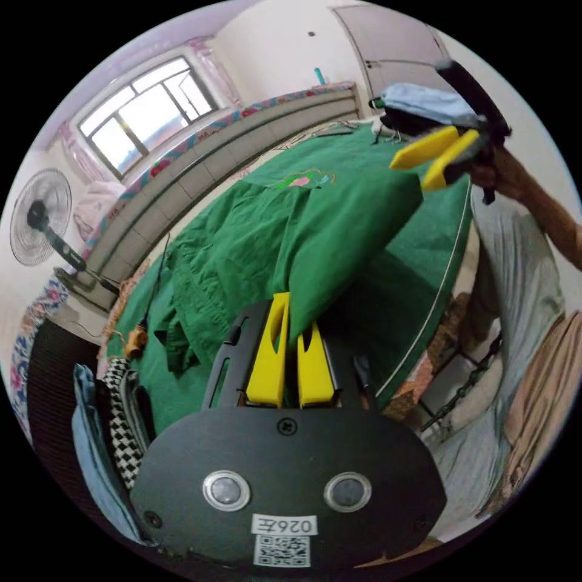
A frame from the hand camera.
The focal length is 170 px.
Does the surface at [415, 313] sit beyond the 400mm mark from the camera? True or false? False.
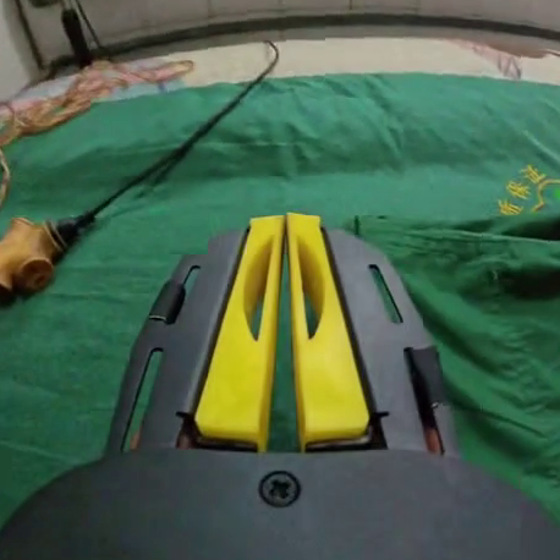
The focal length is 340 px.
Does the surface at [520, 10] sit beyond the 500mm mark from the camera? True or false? True.
